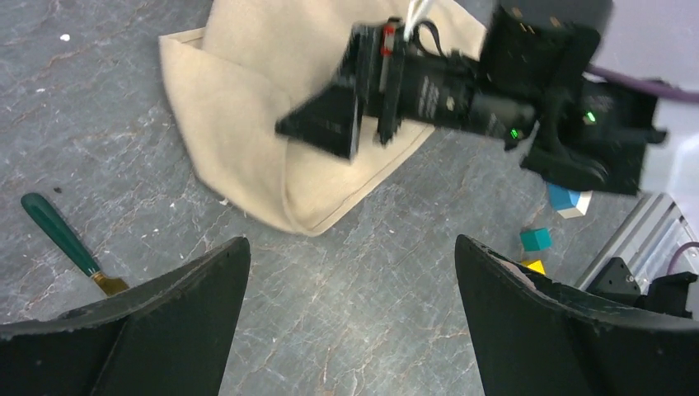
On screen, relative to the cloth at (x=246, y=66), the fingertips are lower.
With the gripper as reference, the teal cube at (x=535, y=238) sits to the right.
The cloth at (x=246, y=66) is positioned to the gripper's left.
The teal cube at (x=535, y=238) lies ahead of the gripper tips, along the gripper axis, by 0.173m.
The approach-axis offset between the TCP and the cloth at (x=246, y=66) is 0.269m.
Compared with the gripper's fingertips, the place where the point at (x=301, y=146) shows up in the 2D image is higher.
